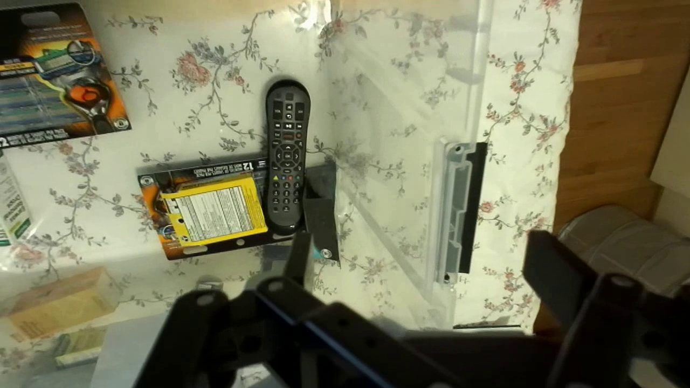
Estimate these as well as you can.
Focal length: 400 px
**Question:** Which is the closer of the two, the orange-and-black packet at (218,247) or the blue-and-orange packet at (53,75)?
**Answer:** blue-and-orange packet

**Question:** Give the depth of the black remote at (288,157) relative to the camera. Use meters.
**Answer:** 0.483

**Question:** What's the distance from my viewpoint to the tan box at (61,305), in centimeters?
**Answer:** 51.2

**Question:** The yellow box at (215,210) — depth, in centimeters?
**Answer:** 49.0

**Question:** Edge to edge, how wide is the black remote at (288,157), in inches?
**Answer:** 1.8

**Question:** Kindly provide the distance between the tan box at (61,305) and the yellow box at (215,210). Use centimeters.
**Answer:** 24.1

